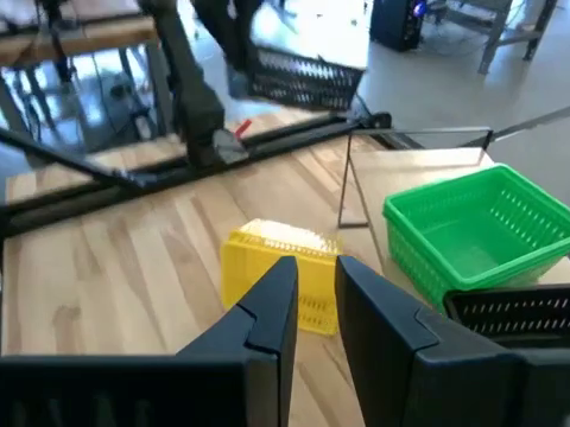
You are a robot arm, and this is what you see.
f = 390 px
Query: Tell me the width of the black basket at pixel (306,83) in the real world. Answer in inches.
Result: Approximately 2.1 in.
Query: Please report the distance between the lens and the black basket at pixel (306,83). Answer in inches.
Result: 17.8 in from the camera.
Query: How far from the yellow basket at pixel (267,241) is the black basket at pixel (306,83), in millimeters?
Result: 191 mm or so.
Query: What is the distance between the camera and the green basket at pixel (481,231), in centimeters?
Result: Around 41.0 cm.
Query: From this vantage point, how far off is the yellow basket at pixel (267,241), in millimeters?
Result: Its depth is about 467 mm.
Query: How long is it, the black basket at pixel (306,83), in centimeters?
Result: Maybe 12.9 cm.
